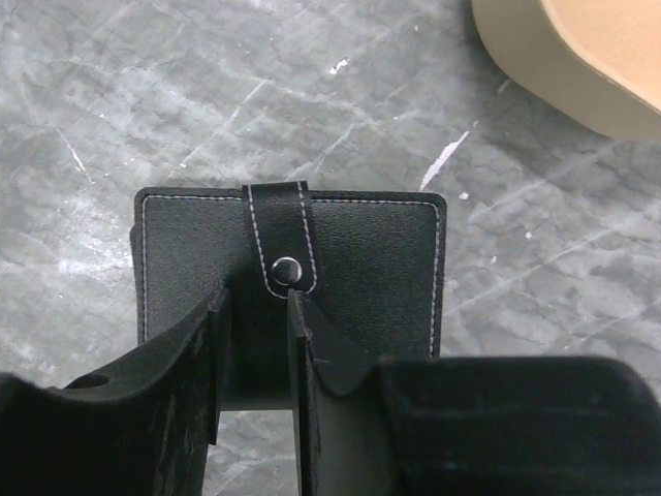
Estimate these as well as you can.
Q: In which direction and by how much should the end effector translate sideways to align with the tan tray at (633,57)?
A: right: 12.5 cm
Q: Find the distance between the tan tray and the camera.
A: 14.7 cm
